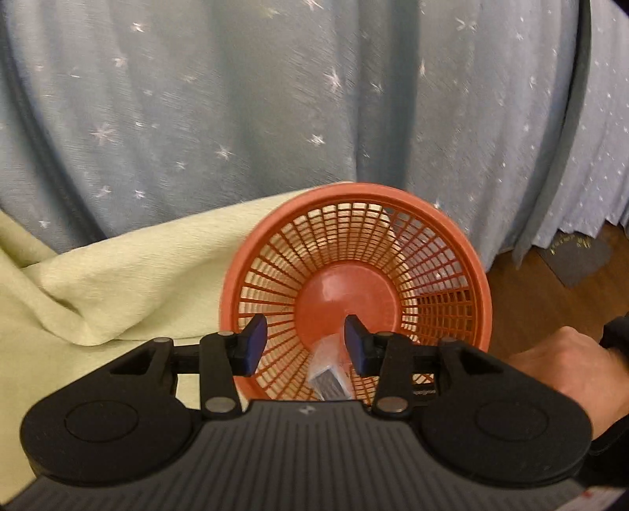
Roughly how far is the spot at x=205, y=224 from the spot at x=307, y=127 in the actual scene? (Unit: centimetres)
19.7
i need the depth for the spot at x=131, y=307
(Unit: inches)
14.3
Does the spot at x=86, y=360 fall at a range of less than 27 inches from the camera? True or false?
True
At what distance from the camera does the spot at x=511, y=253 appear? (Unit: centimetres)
98.2
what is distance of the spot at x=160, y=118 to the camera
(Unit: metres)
0.361
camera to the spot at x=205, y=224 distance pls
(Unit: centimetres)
33.6
